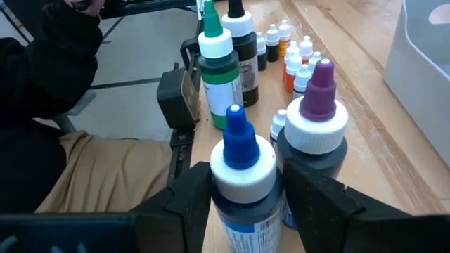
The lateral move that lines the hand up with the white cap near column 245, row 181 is 3 millimetres to the left.
